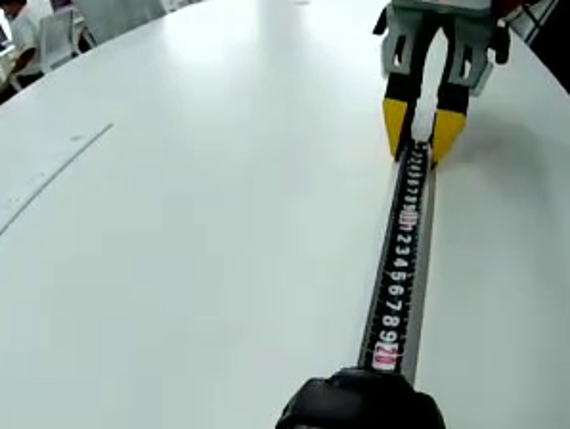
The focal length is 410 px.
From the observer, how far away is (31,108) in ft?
2.255

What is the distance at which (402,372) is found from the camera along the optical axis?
0.543ft

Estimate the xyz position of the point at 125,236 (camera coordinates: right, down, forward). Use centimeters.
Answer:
(-11.7, 1.1, 28.3)

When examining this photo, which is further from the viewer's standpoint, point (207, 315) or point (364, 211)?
point (364, 211)

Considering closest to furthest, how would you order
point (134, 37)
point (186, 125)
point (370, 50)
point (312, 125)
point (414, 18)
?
point (414, 18)
point (312, 125)
point (186, 125)
point (370, 50)
point (134, 37)

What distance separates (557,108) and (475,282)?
35.6cm

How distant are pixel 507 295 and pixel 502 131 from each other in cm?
22.5

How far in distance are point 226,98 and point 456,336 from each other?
38.4 cm

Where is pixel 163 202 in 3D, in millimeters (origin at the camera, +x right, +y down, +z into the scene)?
(-95, -13, 310)

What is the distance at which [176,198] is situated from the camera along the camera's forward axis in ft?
1.023

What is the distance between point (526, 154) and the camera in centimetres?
32.2

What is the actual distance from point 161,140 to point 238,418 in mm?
312

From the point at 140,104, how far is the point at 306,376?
459 mm

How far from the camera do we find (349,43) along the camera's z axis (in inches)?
25.51

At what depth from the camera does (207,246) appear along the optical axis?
0.261m

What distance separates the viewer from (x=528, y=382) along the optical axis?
156 millimetres

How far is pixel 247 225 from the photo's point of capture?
0.893ft

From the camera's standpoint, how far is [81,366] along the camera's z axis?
0.198 metres

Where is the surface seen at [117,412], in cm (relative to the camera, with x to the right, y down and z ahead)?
(-8.7, 9.1, 17.3)

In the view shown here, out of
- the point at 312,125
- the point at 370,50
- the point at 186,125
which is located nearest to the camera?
the point at 312,125

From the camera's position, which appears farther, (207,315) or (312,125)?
(312,125)

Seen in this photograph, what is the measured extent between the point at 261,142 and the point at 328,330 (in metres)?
0.215

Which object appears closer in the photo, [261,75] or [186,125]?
[186,125]
